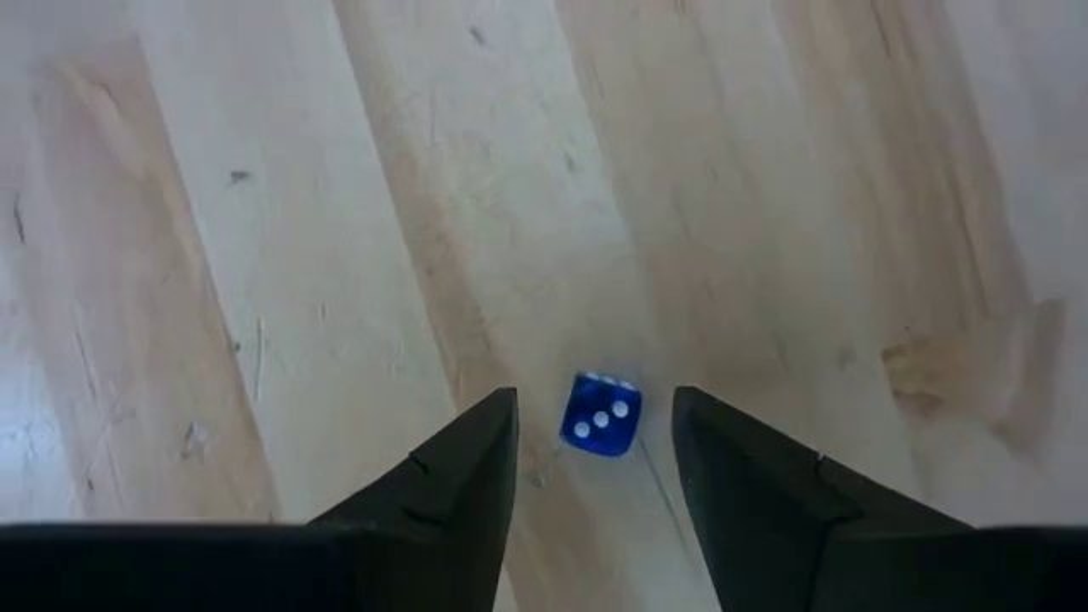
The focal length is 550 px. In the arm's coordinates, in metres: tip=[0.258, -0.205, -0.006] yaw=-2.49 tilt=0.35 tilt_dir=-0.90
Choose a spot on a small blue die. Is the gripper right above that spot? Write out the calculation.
Small blue die: pixel (599, 427)
Spot straight below the gripper: (599, 406)
Error right in the picture ~ 0.000 m
Error up in the picture ~ -0.002 m
Picture right, in the arm's axes = (cos(yaw), sin(yaw)) = (cos(-2.49), sin(-2.49)) = (-0.795, -0.606)
Picture up, in the arm's axes = (-sin(yaw), cos(yaw)) = (0.606, -0.795)
Move = error right * picture right + error up * picture up = 0.000 * (-0.795, -0.606) + (-0.002) * (0.606, -0.795) = (-0.001, 0.002) m
New position = tip + move = (0.258, -0.205) + (-0.001, 0.002) = (0.257, -0.203) m
Length of the move = sqrt((-0.001)**2 + 0.002**2) = 0.002 m
Lined up (within 0.02 m)? 0.002 < 0.02, so yes
